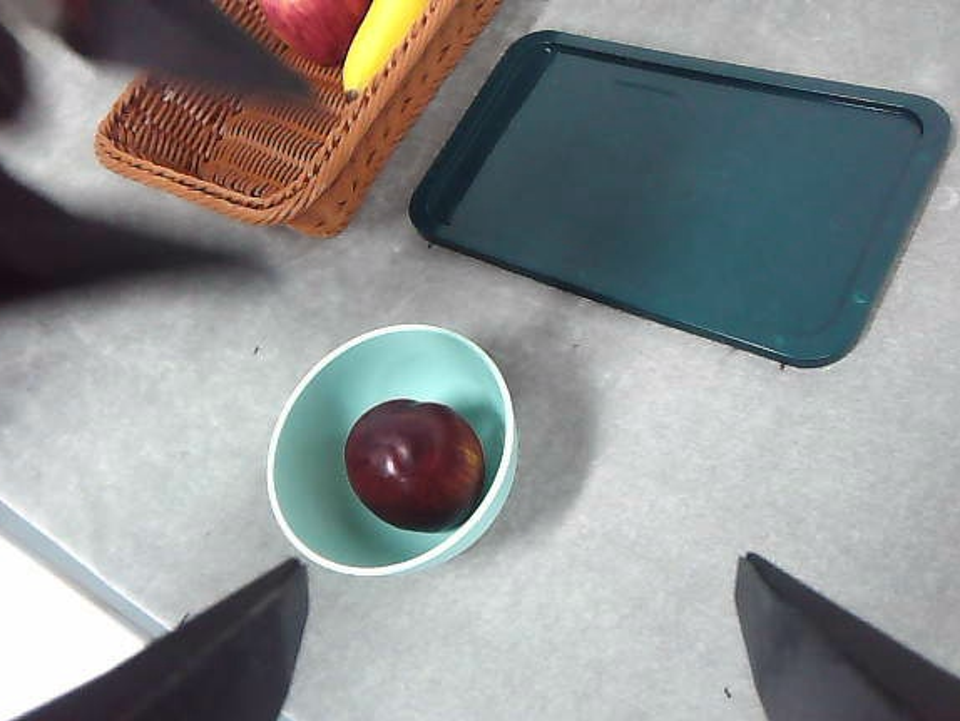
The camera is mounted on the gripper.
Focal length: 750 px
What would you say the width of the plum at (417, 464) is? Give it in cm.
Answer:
Around 6.3 cm
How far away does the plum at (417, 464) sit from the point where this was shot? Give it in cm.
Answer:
Around 32.6 cm
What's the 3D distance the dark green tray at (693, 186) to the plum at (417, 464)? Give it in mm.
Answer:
Around 218 mm
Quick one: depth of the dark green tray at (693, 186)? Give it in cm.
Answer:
Around 41.2 cm
